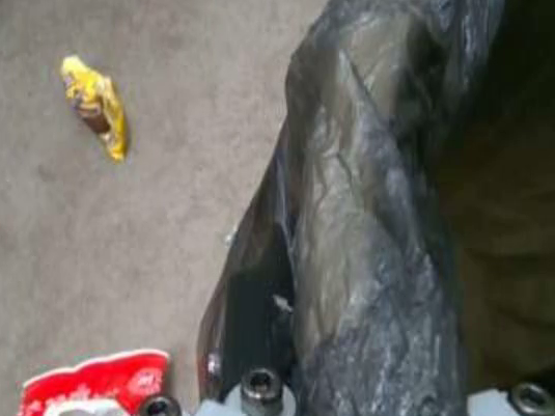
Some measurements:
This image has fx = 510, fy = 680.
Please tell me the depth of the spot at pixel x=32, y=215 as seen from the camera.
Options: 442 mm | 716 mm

716 mm

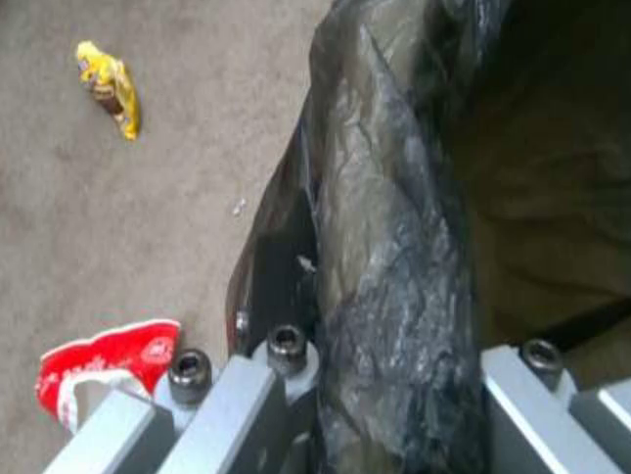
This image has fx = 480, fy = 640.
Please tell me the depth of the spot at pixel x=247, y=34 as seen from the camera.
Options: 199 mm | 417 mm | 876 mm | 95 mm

876 mm

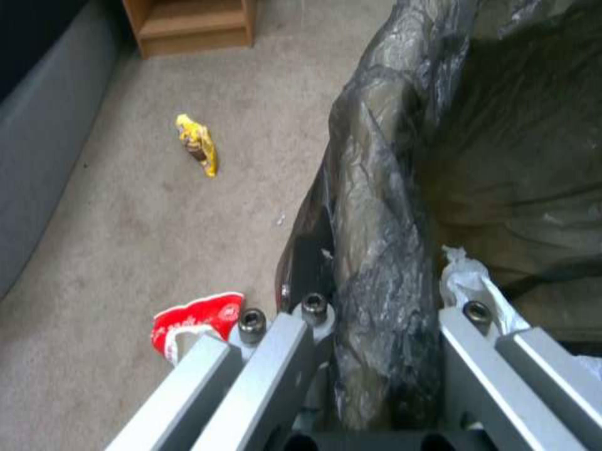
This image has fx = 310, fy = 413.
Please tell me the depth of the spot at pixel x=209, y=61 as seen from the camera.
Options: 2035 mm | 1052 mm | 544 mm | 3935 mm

1052 mm

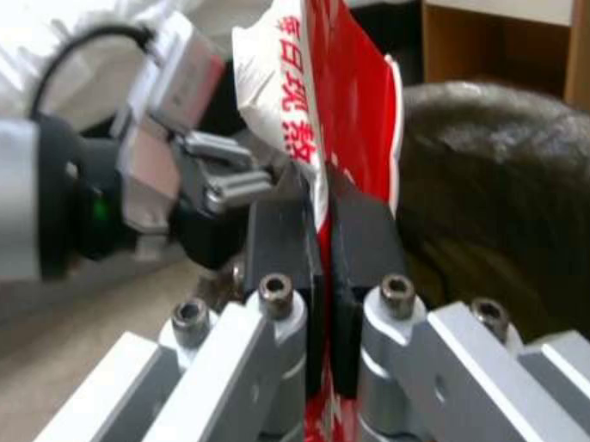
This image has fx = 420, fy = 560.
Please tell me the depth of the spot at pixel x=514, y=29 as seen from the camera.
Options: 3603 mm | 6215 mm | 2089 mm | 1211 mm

1211 mm

